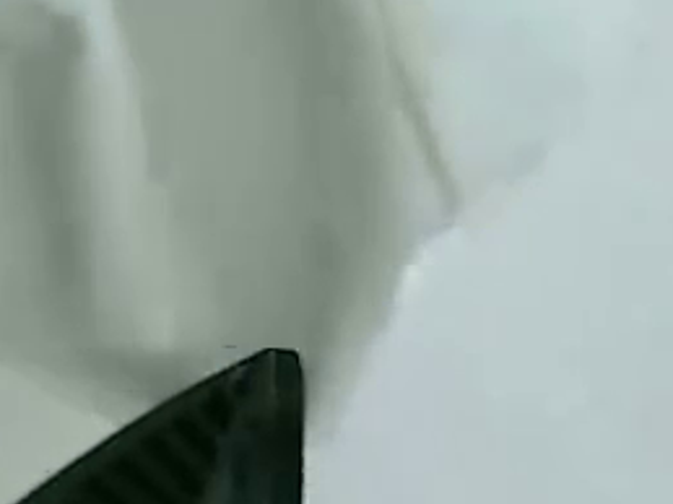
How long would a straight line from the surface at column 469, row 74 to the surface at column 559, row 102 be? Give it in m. around 0.016 metres
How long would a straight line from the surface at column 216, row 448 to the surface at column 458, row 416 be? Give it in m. around 0.083 metres
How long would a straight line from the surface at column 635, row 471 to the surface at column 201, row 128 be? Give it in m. around 0.093 metres
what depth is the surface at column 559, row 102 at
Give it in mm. around 184 millimetres
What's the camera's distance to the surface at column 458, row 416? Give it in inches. around 7.6 inches
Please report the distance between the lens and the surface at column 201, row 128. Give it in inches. around 6.8 inches
